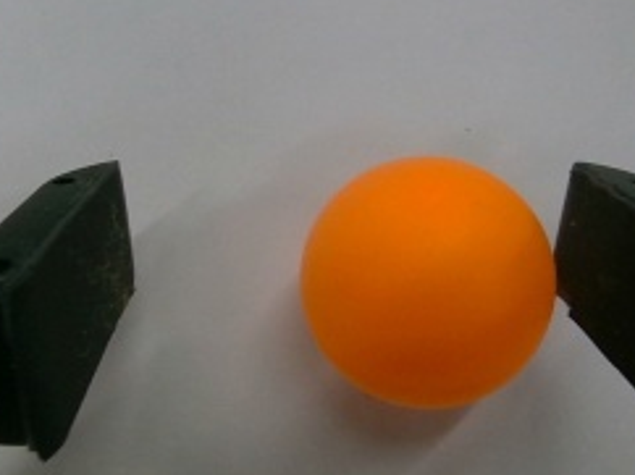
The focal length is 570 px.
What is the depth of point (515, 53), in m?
0.13
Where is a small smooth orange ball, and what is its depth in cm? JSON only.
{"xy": [429, 282], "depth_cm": 7.7}
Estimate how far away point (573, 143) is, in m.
0.13
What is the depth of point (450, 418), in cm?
10.6
